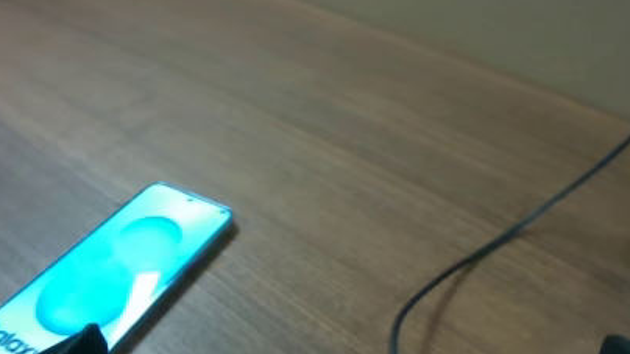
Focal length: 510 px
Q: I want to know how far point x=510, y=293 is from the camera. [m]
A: 0.307
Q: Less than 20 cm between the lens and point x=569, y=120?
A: nope
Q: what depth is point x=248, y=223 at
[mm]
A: 343
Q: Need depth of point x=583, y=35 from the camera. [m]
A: 0.472
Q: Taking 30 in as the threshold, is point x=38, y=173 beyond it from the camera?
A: nope
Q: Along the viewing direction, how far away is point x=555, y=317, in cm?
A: 29.5
